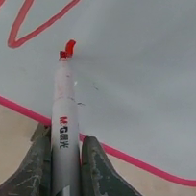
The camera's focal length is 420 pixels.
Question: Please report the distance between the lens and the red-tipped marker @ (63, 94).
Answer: Somewhere near 16.2 cm.

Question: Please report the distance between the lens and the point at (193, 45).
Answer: Somewhere near 16.8 cm.

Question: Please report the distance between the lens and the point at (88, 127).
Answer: Somewhere near 23.2 cm.

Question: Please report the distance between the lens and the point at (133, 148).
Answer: Somewhere near 23.9 cm.

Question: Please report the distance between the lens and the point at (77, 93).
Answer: Somewhere near 21.2 cm.

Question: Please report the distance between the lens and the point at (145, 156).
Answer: Somewhere near 24.3 cm.

